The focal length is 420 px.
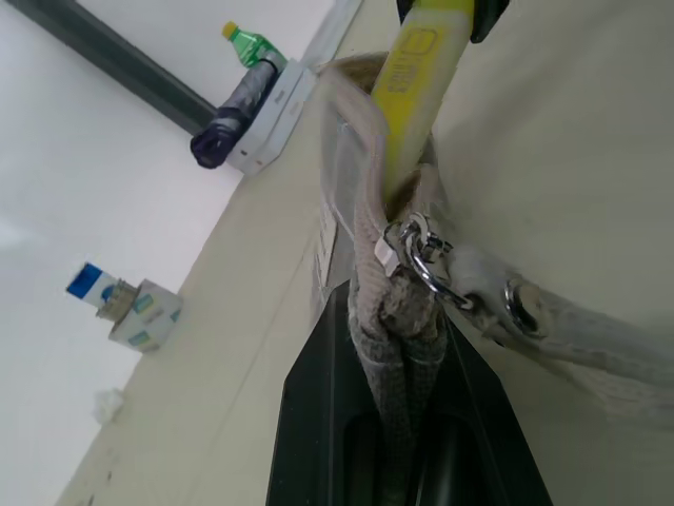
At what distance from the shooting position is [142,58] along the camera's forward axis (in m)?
0.865

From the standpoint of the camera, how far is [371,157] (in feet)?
0.257

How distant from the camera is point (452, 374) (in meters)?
0.064

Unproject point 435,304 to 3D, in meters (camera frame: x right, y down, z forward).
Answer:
(0.015, 0.007, 0.061)

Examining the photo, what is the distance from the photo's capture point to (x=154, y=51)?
35.95 inches

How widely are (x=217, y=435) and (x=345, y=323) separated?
25.1 centimetres

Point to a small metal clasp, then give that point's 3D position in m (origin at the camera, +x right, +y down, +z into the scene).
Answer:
(422, 254), at (0.013, 0.000, 0.061)

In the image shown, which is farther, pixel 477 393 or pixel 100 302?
pixel 100 302

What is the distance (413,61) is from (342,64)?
3.0cm

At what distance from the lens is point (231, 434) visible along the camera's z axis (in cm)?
26.7

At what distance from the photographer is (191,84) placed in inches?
37.56

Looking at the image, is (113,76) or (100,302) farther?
(113,76)

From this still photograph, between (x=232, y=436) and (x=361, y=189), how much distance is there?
24.0 cm

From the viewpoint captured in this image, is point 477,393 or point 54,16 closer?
point 477,393

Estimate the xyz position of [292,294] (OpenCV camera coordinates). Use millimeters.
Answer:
(-33, 29, 311)

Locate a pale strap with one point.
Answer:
[569,316]

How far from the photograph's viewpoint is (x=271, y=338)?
299 mm

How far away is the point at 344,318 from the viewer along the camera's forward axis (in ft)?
0.235

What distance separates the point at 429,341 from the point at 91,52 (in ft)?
3.324
